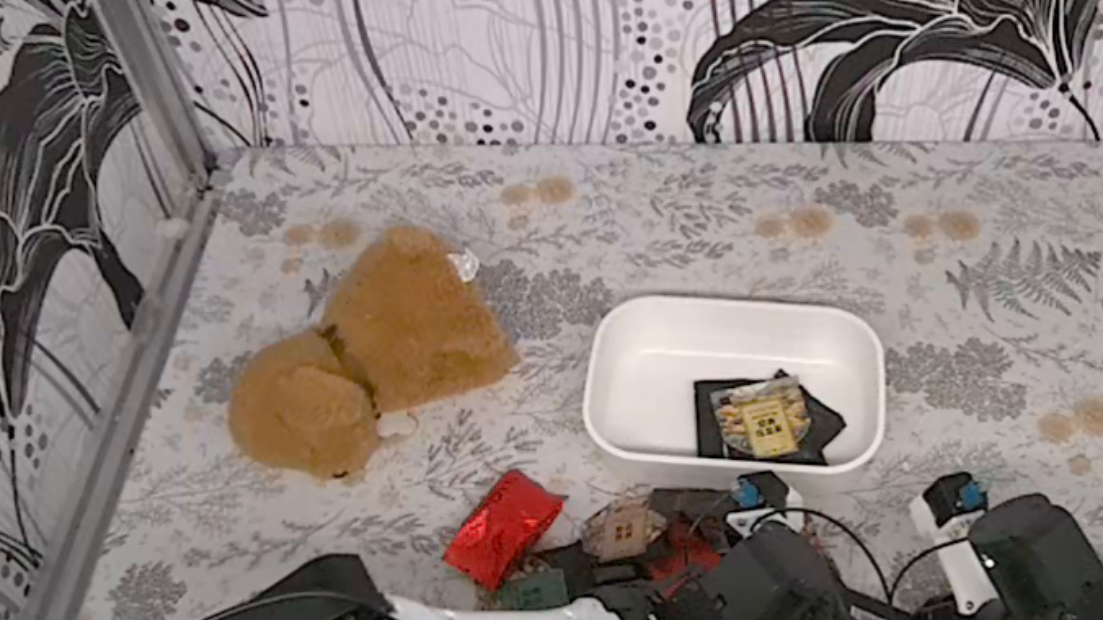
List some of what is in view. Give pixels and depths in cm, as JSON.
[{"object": "brown teddy bear", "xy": [411, 323], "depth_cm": 97.1}]
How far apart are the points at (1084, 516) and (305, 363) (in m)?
0.64
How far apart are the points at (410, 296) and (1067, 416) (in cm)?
56.8
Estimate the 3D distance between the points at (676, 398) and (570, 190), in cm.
28.6
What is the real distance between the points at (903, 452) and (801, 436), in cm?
8.7
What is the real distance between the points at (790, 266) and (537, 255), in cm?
24.5
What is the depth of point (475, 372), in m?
1.03
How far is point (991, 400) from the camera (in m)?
1.05
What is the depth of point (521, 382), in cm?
106.7
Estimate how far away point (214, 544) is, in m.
0.97
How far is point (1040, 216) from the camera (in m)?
1.19
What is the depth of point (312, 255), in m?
1.16
